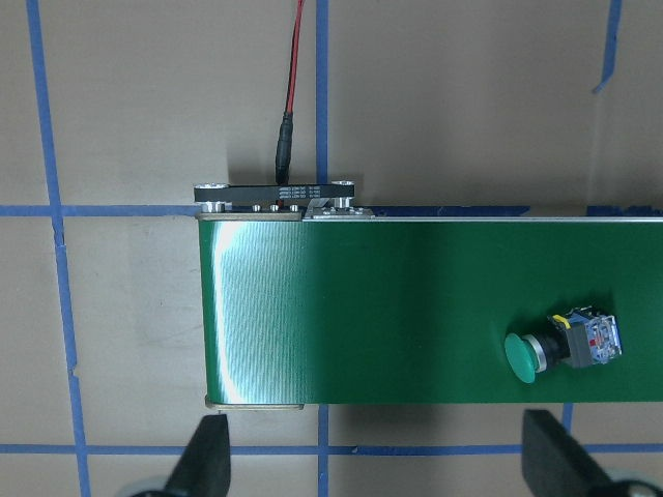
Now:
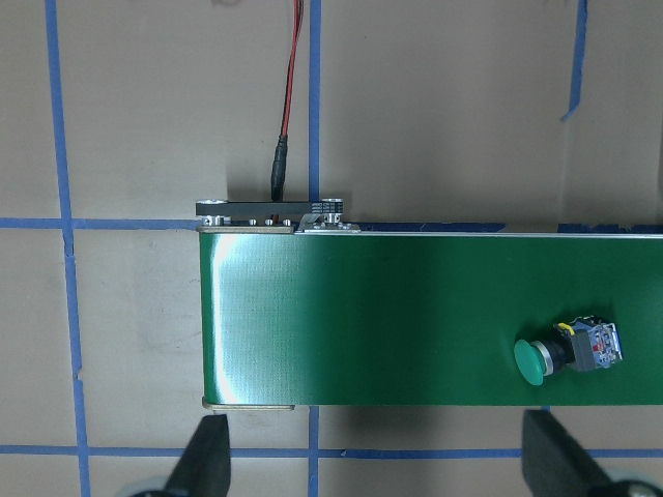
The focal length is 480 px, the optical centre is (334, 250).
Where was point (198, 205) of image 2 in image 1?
[196, 190]
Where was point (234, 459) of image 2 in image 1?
[241, 457]
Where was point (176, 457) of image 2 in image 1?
[177, 456]
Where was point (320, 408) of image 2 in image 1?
[329, 405]
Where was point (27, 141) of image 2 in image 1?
[9, 121]
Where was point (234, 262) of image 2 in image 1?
[237, 251]
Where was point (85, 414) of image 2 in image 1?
[82, 412]
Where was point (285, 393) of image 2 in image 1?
[291, 393]
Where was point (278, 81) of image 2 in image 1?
[281, 51]
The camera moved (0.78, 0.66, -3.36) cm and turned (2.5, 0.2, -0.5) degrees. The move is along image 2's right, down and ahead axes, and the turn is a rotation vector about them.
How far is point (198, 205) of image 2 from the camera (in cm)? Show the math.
Match in image 1: (196, 190)
Lens distortion: small
Without the rotation = (196, 190) rotated by (-2.5, -0.2, 0.5) degrees = (195, 210)
Shift in y = 210 - 205 = 5 px, too small to triangulate
Depth ≈ 39.5 cm
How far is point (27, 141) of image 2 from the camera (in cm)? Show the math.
Match in image 1: (9, 121)
Lens distortion: small
Without the rotation = (9, 121) rotated by (-2.5, -0.2, 0.5) degrees = (11, 140)
Shift in x = 11 - 27 = -16 px
Pixels from centre = 11 - 334 = -323 px
Depth = (focal length × move right - pixels from centre × move ahead) / shift = (480 × 0.78 - (-323) × (-3.36)) / (-16) = (374.4 - 1085.28) / (-16) = -710.88 / (-16) = 44.4 cm
